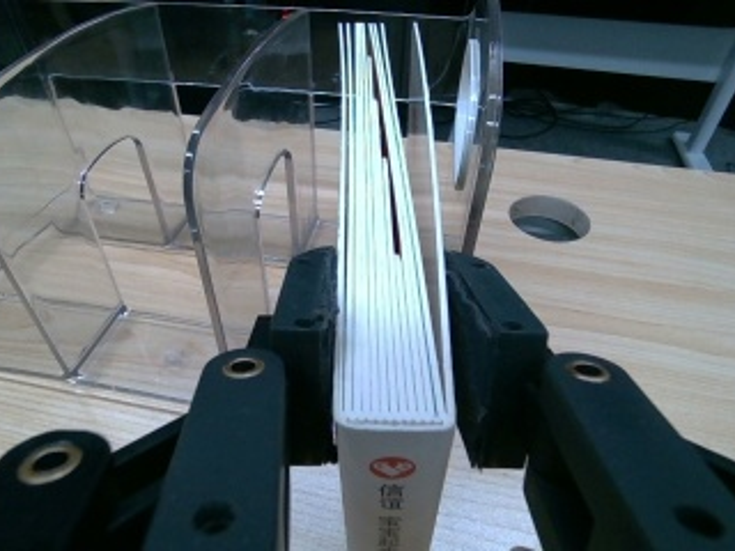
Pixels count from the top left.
<question>what is distance between point (678, 260) and point (138, 180)
1: 204 millimetres 2: 351 millimetres 3: 119 millimetres 4: 69 millimetres</question>
<answer>2</answer>
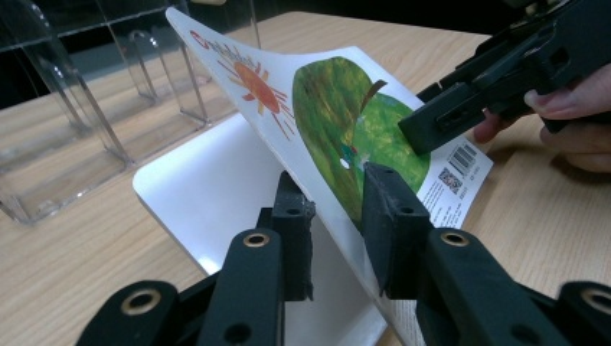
<question>what is distance between point (484, 263) and point (519, 61)
1: 289 millimetres 2: 134 millimetres 3: 62 millimetres</question>
<answer>2</answer>
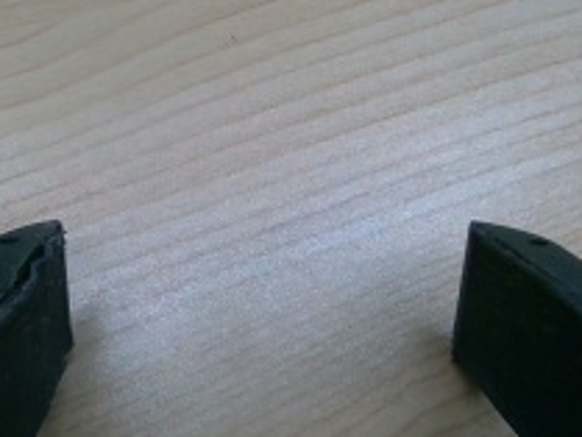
<question>what is distance between point (488, 40) and point (335, 388)
1: 64 millimetres 2: 93 millimetres 3: 29 millimetres 4: 43 millimetres</question>
<answer>2</answer>
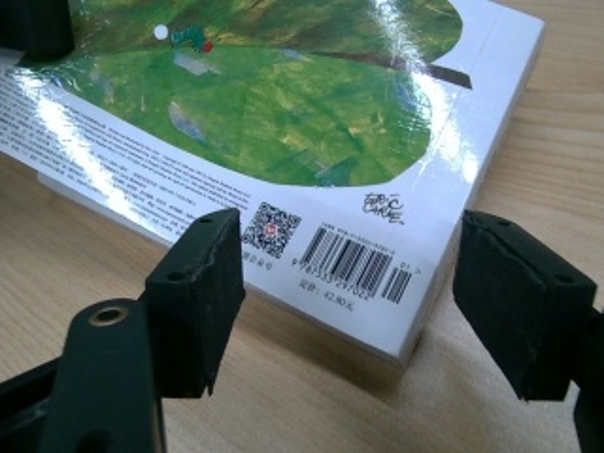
<question>what is distance between point (525, 178) and point (382, 259)
1: 139 millimetres 2: 71 millimetres</question>
<answer>2</answer>
